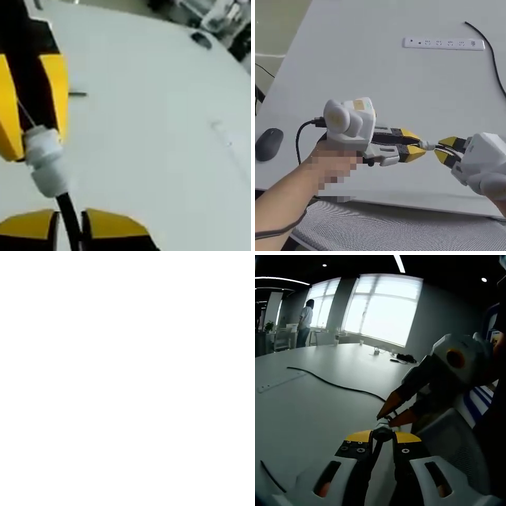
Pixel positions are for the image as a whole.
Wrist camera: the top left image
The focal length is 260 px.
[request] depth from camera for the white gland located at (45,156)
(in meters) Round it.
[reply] about 0.10 m
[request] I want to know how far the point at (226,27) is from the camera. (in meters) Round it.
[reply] about 3.05 m
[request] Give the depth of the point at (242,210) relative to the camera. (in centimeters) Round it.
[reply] about 46 cm
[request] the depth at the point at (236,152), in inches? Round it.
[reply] about 23 in
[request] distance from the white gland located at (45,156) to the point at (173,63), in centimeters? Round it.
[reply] about 64 cm
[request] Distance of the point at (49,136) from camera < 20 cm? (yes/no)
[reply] yes
